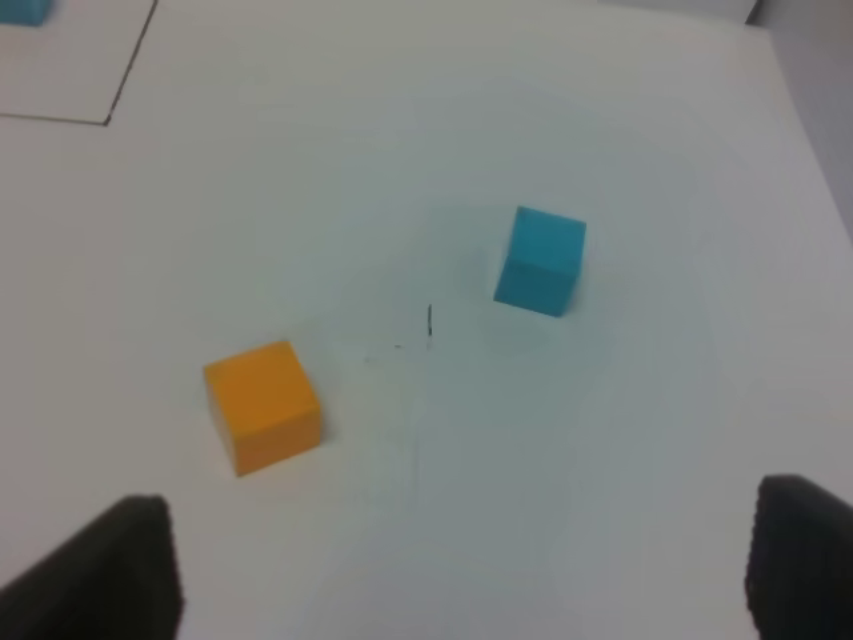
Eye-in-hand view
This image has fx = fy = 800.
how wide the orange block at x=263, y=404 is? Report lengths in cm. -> 4.3
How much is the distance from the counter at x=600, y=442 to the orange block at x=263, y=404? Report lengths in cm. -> 17.3
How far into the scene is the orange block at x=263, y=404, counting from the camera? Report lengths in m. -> 0.357
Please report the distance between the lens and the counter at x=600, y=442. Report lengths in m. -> 0.412
